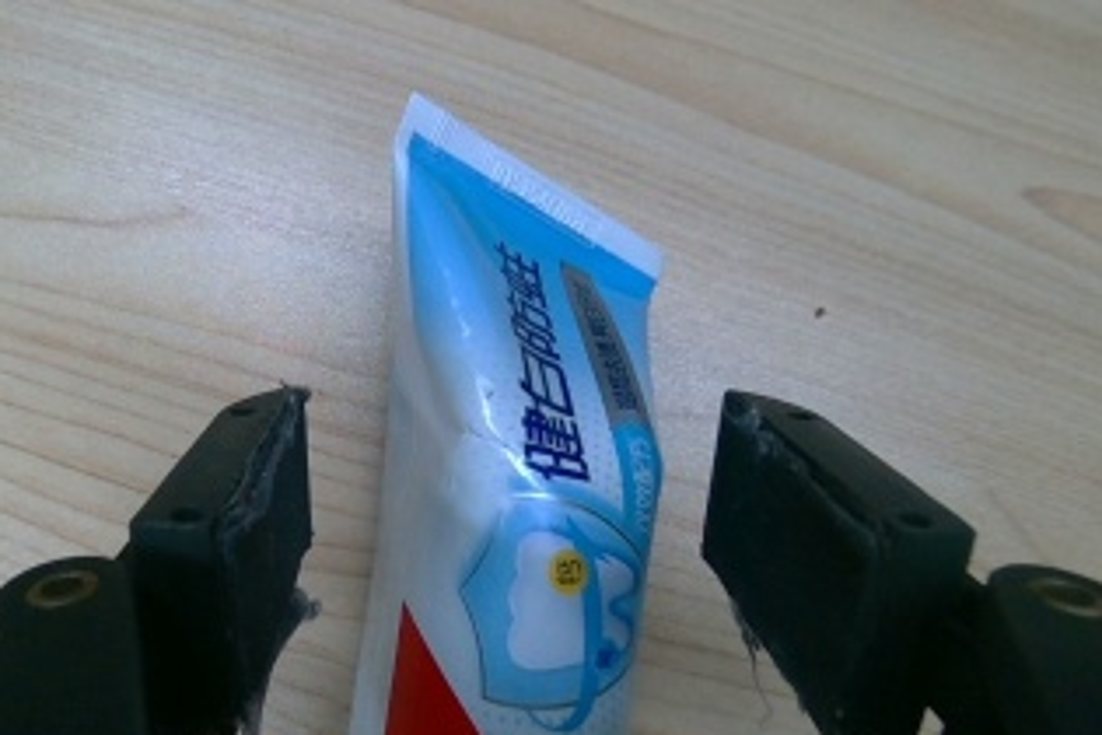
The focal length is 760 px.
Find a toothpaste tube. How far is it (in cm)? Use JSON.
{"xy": [519, 526], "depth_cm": 9.7}
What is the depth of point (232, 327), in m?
0.14
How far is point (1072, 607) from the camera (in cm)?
6.3
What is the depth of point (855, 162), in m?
0.15
